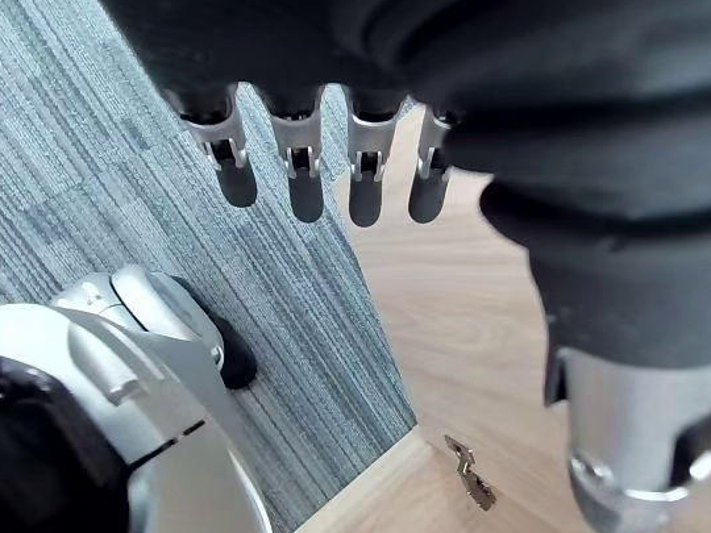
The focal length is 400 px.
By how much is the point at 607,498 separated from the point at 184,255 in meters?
0.591

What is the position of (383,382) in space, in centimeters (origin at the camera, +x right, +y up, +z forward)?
(4.8, -19.5, 66.0)

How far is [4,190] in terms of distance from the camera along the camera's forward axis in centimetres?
51.2

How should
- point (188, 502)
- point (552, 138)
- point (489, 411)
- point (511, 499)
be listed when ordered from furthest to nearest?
point (511, 499) → point (489, 411) → point (188, 502) → point (552, 138)

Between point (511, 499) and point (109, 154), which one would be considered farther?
point (109, 154)

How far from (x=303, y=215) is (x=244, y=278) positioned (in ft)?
1.454

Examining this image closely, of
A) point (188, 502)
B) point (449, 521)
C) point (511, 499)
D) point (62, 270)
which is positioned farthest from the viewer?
point (449, 521)

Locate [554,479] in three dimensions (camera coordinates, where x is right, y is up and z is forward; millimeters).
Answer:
(184, -197, 360)

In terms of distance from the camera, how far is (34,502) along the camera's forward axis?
0.298ft

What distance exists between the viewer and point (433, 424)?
56.7 centimetres

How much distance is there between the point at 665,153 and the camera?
0.123 ft

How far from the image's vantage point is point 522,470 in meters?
0.405

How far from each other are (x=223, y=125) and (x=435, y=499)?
2.123 feet

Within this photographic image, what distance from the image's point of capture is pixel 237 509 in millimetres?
180

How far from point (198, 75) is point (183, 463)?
0.111 meters

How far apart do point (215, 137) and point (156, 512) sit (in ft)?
0.362

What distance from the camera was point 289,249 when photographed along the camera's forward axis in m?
0.622

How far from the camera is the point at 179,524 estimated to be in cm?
11.1

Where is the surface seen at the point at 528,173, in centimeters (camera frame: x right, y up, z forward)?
(1.9, 1.0, 4.6)

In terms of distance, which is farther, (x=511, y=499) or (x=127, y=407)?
(x=511, y=499)

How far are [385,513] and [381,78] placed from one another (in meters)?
0.651

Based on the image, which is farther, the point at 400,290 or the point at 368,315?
the point at 368,315

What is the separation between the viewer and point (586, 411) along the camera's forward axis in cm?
5.8
